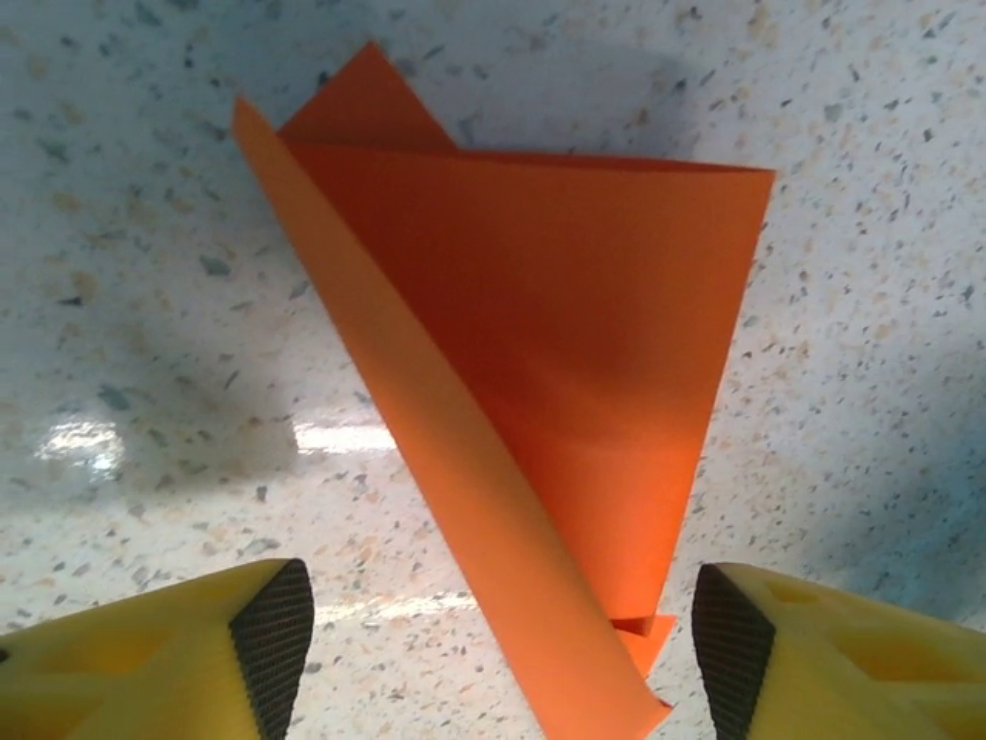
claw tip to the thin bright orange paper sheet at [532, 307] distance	0.04 metres.
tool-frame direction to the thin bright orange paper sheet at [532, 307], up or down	Up.
